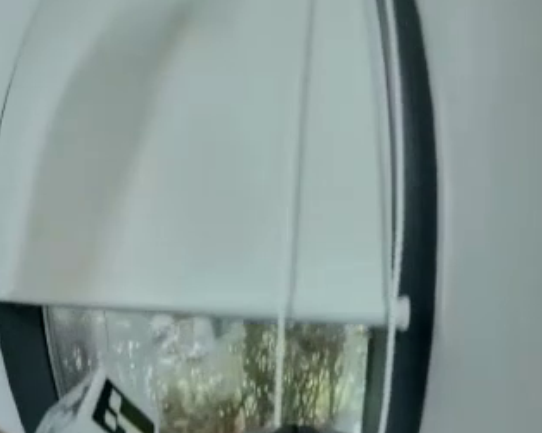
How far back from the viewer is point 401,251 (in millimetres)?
182

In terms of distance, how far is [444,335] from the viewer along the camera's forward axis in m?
0.147

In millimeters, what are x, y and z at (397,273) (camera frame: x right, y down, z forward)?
(94, 39, 177)

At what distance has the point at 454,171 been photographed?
0.527 ft

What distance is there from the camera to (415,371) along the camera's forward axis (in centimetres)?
16.0

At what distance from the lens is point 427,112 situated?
0.647 ft

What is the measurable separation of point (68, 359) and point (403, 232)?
753 mm

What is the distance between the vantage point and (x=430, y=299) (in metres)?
0.169

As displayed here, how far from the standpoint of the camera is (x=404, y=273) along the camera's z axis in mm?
178

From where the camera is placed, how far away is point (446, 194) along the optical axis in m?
0.173

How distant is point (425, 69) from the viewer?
20.4 cm

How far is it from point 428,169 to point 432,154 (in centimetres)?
1.4

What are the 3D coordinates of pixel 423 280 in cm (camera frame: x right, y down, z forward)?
(11.6, 4.3, 17.3)

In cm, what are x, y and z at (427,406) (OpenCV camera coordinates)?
(12.7, 14.6, 14.8)
